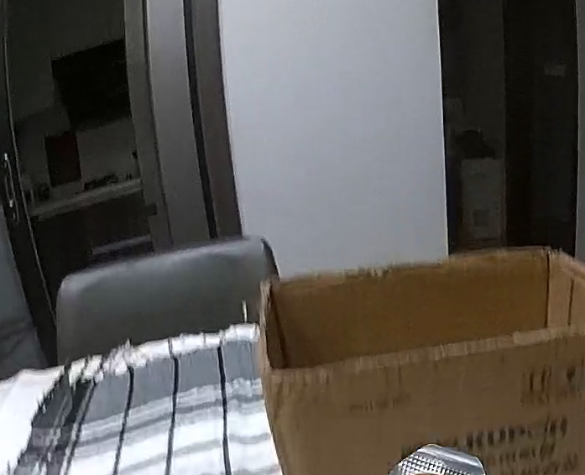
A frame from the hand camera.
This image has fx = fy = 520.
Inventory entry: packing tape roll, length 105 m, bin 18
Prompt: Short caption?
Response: Open cardboard box beside striped cloth

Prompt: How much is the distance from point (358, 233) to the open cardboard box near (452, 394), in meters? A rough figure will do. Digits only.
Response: 1.3

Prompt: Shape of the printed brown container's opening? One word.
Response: Rectangular

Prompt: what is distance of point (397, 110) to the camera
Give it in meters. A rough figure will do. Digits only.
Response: 1.4

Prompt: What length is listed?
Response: The listed length is 105 m.

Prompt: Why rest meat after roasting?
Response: To help it retain its juices

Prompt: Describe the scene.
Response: An open brown cardboard box with dark printing stands beside a fringed grey, white and black cloth, with a shiny silvery object at the bottom edge. Behind them are a dark grey chair back and a pale wall panel. Dim areas are visible on both sides, with a counter or shelf on the left.

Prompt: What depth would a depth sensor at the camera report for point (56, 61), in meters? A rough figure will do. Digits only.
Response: 3.3

